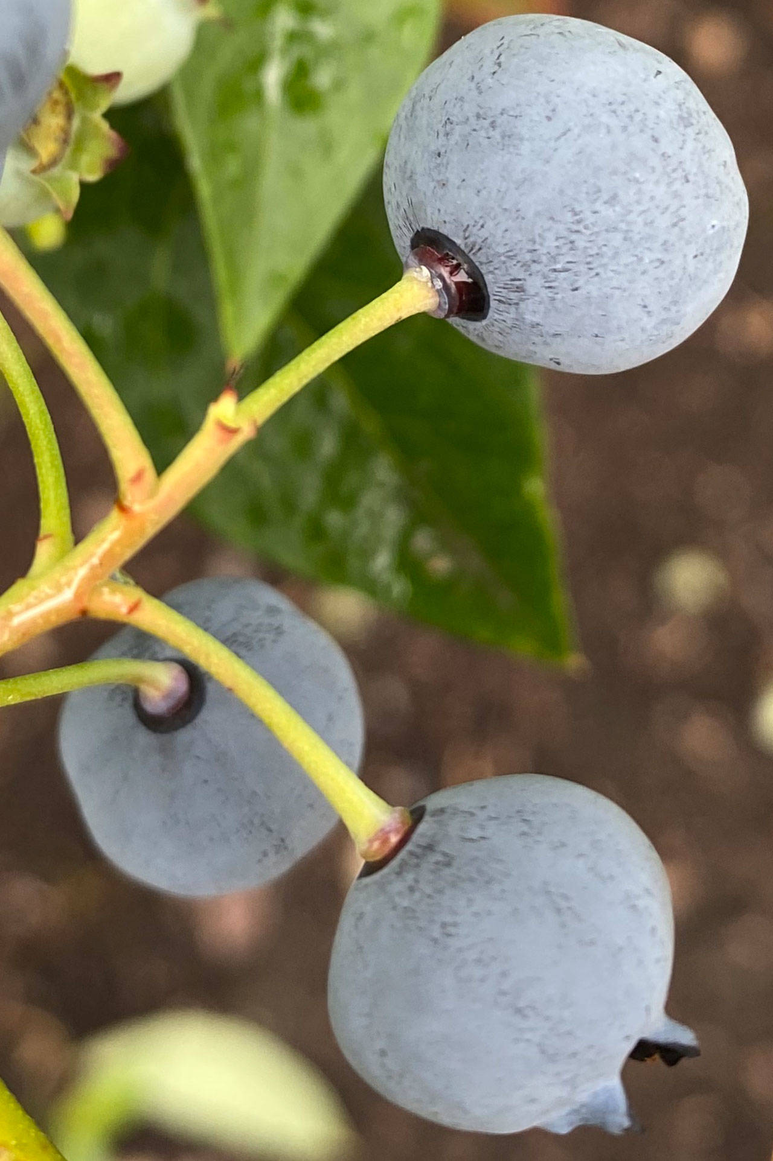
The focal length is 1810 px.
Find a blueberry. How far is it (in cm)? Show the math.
Pixel: (507, 959)
Edge pixels: (423, 1116), (598, 795)
Span in pixels = √((598 − 423)² + (1116 − 795)²) = 366 px
Actual span ≈ 1.4 cm
Depth = focal length × actual span ÷ span in pixels = 1810 × 1.4 ÷ 366 = 6.9 cm
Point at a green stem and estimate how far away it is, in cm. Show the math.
Pixel: (265, 707)
Edge pixels: (109, 582), (398, 837)
Span in pixels = √((398 − 109)² + (837 − 582)²) = 385 px
Actual span ≈ 1.6 cm
Depth = focal length × actual span ÷ span in pixels = 1810 × 1.6 ÷ 385 = 7.5 cm
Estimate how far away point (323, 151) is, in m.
0.097
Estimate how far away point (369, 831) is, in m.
0.074
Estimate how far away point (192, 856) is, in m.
0.083
